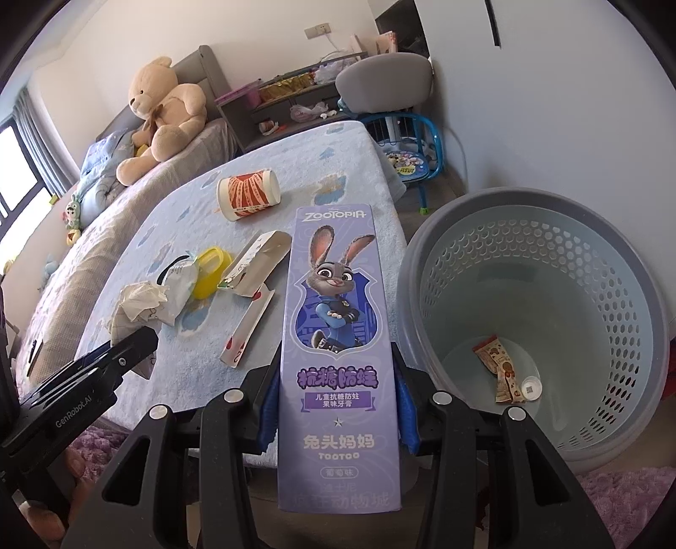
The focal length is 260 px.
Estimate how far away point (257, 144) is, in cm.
119.8
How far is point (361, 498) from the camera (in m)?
0.065
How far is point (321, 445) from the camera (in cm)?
7.7
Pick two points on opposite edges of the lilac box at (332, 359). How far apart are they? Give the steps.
Physical span: about 4.2 cm
Edges: (281, 362), (391, 357)
Apparent span = sqrt((391 - 281)^2 + (362 - 357)^2) = 110 px
